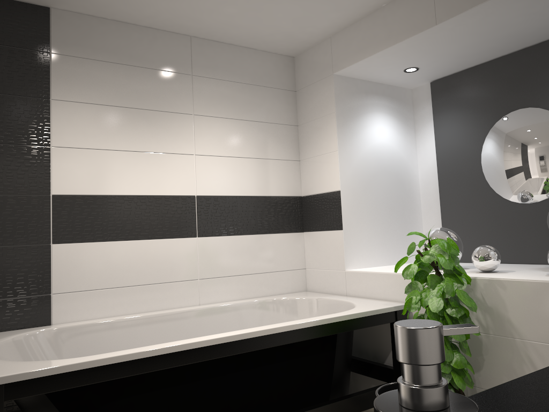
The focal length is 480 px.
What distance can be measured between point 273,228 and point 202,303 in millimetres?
762

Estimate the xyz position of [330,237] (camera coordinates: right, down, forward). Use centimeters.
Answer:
(40, 34, 342)

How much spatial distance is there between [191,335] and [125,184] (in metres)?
1.03

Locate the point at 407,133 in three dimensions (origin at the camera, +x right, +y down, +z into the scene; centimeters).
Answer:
(106, -46, 380)

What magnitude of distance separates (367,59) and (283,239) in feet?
4.65

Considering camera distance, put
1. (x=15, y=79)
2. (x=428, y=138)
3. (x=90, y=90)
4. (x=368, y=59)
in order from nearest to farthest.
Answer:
(x=15, y=79), (x=90, y=90), (x=368, y=59), (x=428, y=138)

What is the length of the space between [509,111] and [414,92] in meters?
0.86

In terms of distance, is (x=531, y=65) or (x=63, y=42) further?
(x=531, y=65)

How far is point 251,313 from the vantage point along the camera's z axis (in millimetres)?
3241

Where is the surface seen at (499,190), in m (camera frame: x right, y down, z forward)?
(1.52, 0.00, 3.21)

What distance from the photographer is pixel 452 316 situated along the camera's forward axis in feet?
7.32

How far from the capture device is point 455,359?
7.29 feet

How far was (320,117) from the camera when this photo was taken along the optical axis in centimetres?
354

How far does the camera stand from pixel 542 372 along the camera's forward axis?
2.80ft

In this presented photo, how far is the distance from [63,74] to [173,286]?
146cm

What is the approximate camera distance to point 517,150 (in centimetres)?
307

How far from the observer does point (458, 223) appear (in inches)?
137

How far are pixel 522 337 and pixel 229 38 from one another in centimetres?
260

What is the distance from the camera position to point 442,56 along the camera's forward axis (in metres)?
3.17

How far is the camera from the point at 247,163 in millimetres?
3468

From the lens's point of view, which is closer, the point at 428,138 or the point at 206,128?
the point at 206,128

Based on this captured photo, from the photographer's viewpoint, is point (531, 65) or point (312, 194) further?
point (312, 194)

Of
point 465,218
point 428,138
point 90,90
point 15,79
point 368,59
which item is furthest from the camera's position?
point 428,138
